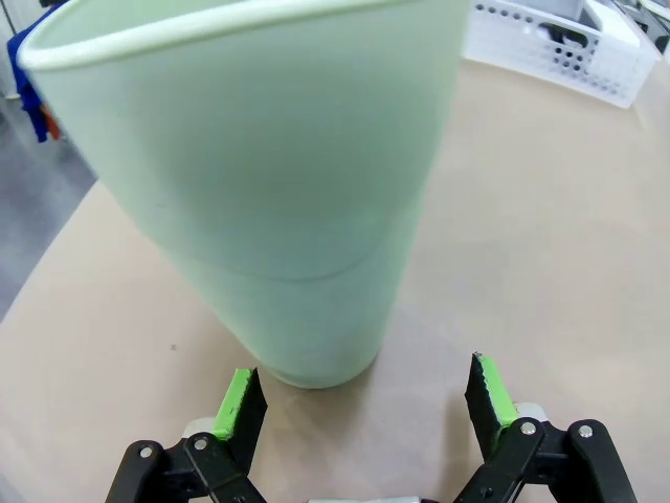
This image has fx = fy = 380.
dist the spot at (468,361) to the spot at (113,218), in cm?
24.2
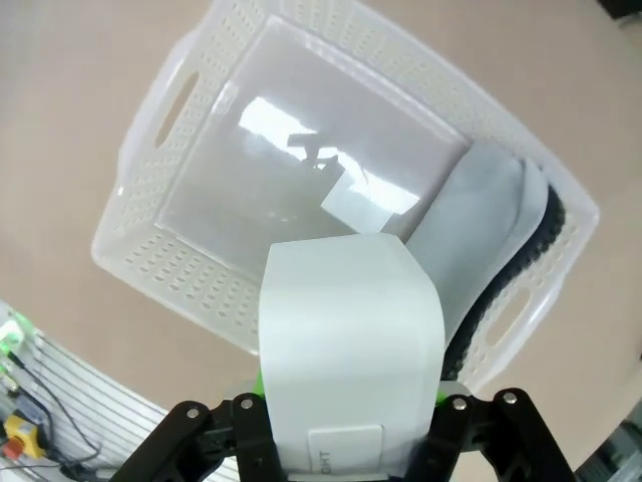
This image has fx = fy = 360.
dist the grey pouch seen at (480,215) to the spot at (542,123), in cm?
13.2
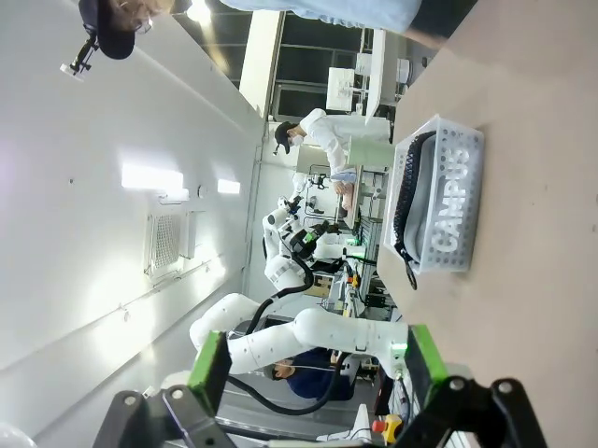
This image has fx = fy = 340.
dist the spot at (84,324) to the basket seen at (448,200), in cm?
242.0
